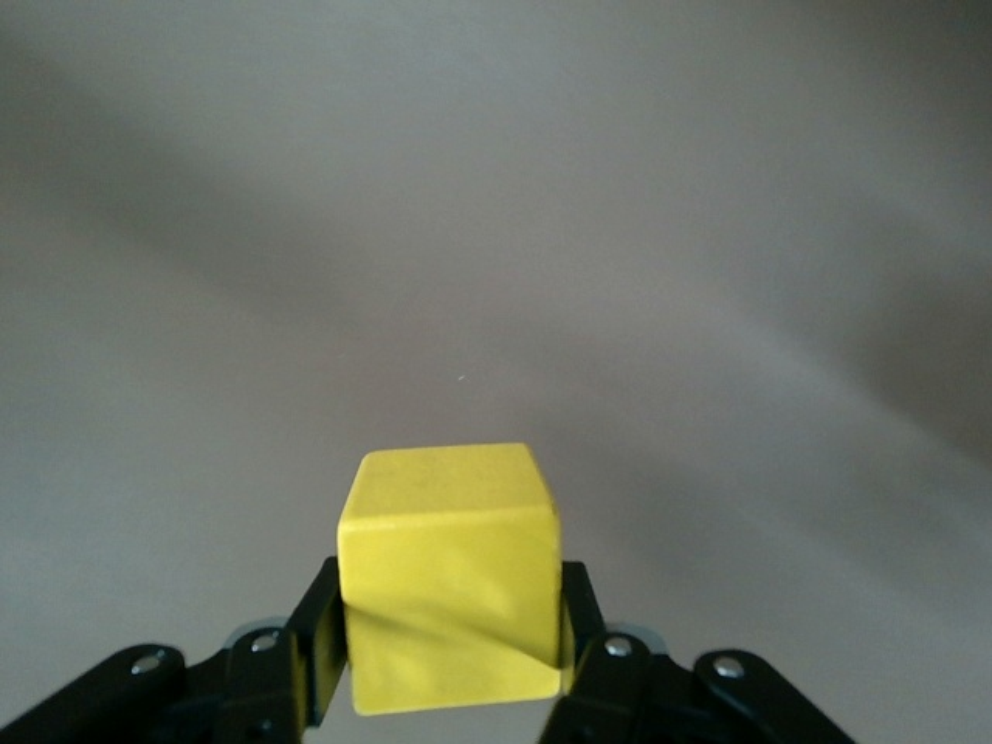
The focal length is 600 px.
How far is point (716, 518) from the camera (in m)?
0.425
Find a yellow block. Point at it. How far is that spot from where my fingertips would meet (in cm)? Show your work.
Where the fingertips would meet: pixel (460, 592), depth ≈ 16.4 cm
Yellow block: pixel (450, 530), depth ≈ 14.2 cm
Ahead = object depth - fingertip depth = 14.2 - 16.4 = -2.2 cm
Right of the fingertips ≈ -0.1 cm
Down from the fingertips ≈ -2.3 cm
Straight-line distance = sqrt(ahead^2 + right^2 + down^2) = sqrt((-2.2)^2 + (-0.1)^2 + (-2.3)^2) = 3.2 cm
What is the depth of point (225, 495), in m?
0.453
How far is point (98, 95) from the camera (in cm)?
37.0
